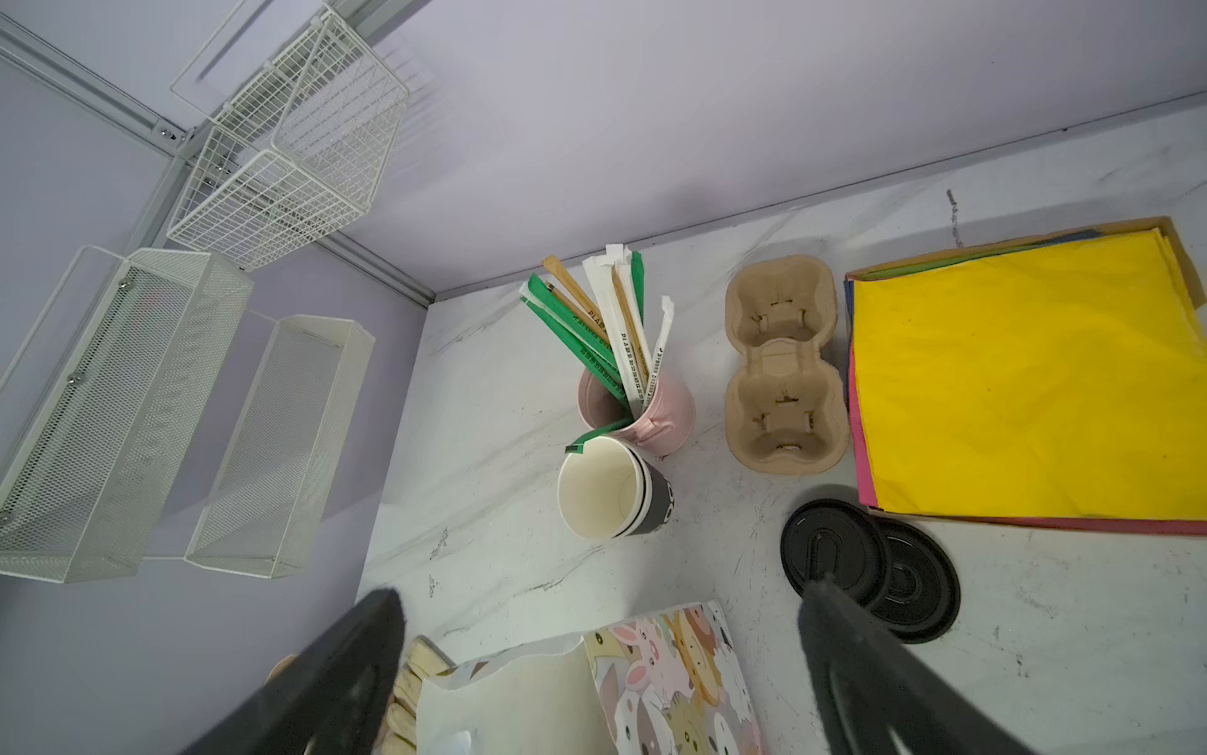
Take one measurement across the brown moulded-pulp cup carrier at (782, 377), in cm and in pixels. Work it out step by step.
Actual size ~ 21.0 cm
Endpoints: (770, 260), (792, 474)
Apparent size = sqrt((792 - 770)**2 + (474 - 260)**2) = 215 px
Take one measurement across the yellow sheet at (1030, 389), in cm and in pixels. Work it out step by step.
Actual size ~ 19.8 cm
Endpoints: (1030, 250), (1030, 516)
Apparent size = 516 - 250 = 266 px
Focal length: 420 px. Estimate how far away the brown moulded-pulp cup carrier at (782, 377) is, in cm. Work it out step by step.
Depth = focal length * actual size / apparent size = 420 * 21.0 / 215 = 41.0 cm
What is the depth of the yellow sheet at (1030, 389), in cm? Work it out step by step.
Depth = focal length * actual size / apparent size = 420 * 19.8 / 266 = 31.3 cm
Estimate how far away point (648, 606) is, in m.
0.454
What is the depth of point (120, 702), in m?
0.497
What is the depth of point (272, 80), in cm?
44.6
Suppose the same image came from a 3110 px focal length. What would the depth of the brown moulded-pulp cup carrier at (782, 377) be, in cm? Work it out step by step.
Depth = focal length * actual size / apparent size = 3110 * 21.0 / 215 = 303.8 cm
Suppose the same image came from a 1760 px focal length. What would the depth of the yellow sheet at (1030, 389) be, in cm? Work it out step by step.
Depth = focal length * actual size / apparent size = 1760 * 19.8 / 266 = 131.0 cm
